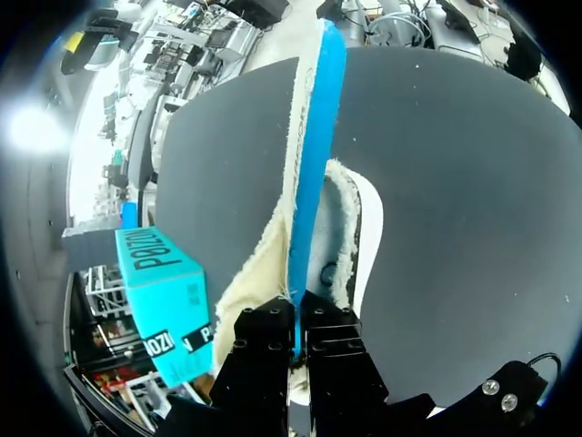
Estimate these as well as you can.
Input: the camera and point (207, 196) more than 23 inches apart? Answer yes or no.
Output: No.
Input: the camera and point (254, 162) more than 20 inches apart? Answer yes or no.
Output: No.
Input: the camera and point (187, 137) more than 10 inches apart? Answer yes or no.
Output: Yes.
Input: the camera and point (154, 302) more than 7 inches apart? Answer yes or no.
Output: Yes.
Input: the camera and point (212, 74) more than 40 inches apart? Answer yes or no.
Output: Yes.
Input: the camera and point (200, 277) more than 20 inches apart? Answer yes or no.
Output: No.
